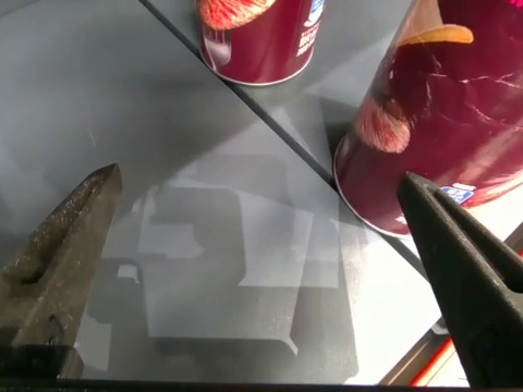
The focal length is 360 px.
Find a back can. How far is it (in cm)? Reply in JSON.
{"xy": [257, 39], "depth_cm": 17.4}
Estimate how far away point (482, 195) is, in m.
0.121
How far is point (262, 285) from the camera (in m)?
0.152
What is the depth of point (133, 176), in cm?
17.5
